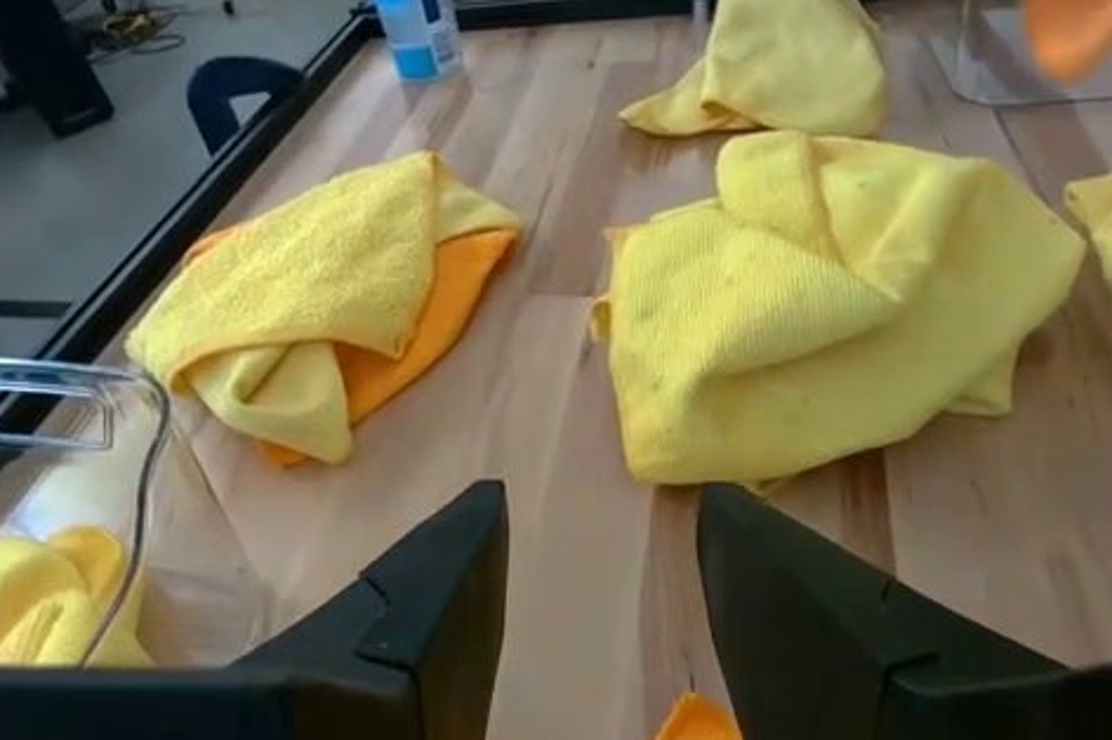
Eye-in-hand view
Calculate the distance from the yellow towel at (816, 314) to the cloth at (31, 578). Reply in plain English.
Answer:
Measured in 3D, the distance from the yellow towel at (816, 314) to the cloth at (31, 578) is 11.7 inches.
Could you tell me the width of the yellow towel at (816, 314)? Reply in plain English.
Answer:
From the image, the width of the yellow towel at (816, 314) is estimated at 7.6 inches.
